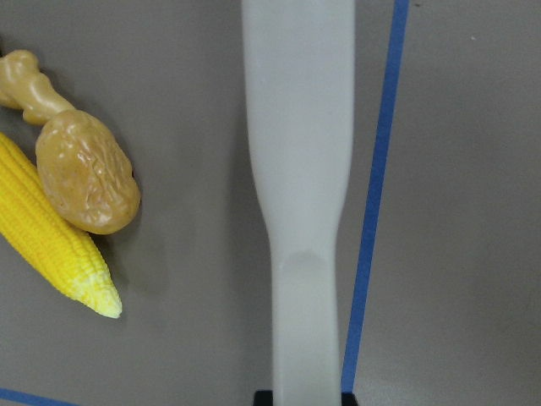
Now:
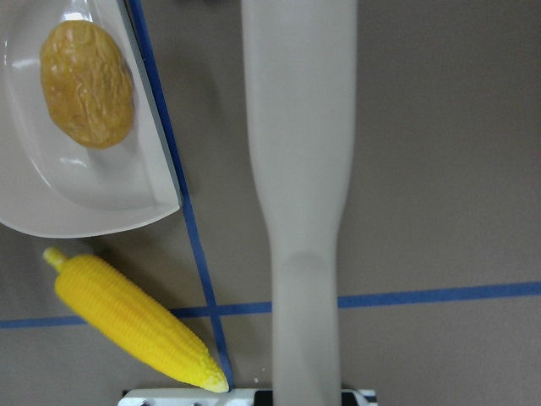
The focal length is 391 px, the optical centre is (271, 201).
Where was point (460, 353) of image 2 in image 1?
out of view
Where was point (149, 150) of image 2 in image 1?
out of view
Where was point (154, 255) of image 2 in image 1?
out of view
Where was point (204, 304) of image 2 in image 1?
out of view
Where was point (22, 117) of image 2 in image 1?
out of view
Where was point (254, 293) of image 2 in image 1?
out of view
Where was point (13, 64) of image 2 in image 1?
out of view
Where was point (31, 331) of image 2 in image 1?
out of view
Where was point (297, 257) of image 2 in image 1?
moved
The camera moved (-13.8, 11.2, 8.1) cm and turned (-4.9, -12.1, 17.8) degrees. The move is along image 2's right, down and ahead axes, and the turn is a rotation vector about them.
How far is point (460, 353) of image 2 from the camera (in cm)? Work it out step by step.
Match in image 1: out of view, so can't triangulate
Depth ≈ 30.0 cm
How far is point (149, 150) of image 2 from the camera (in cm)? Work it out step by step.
Match in image 1: out of view, so can't triangulate
Depth ≈ 33.9 cm
